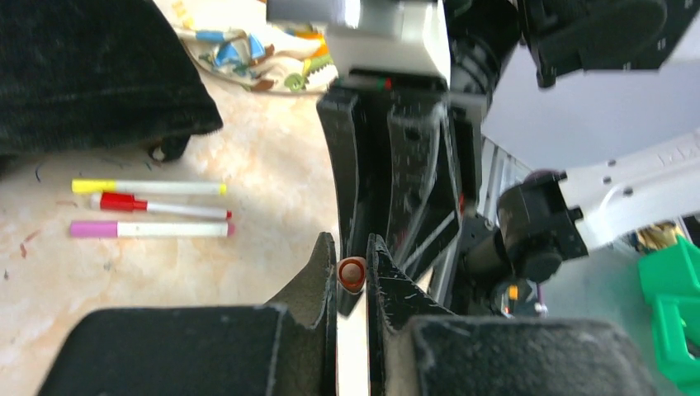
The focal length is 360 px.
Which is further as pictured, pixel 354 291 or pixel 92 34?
pixel 92 34

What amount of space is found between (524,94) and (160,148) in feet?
1.78

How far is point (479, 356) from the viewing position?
0.03 metres

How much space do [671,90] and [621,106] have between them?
0.06 m

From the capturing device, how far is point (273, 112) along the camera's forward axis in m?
0.45

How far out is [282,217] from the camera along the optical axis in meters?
0.37

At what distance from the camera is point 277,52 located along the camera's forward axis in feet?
1.37

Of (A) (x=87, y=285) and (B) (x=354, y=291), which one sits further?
(A) (x=87, y=285)

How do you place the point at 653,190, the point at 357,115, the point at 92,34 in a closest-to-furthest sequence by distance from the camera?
the point at 357,115 → the point at 92,34 → the point at 653,190

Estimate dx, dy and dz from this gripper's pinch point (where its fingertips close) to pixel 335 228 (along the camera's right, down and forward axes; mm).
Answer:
(-23, 15, 246)

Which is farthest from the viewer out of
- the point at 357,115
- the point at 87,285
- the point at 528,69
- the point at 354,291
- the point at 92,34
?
the point at 528,69

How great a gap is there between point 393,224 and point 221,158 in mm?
264

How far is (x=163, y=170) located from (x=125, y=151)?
3.7cm

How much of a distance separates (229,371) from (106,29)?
0.917 ft

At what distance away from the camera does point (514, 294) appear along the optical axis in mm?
445

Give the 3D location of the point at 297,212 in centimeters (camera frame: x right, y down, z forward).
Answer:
(-6.3, 1.5, 38.3)

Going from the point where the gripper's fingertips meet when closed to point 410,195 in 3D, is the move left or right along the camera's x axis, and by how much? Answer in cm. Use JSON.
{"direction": "right", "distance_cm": 2.5}

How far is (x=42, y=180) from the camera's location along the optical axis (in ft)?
0.94

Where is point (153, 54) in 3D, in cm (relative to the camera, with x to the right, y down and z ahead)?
(-14.9, -10.6, 26.1)

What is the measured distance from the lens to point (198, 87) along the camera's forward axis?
0.30 meters

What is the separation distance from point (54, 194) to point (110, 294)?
0.322ft

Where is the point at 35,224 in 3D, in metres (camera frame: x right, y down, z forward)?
(-0.242, 0.020, 0.267)

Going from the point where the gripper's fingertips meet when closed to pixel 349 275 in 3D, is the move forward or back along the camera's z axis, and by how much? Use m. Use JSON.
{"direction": "back", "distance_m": 0.024}

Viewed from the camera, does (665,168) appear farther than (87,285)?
Yes

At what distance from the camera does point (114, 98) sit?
9.81 inches

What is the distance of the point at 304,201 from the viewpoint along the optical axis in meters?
0.40

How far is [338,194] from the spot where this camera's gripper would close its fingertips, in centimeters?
4.7
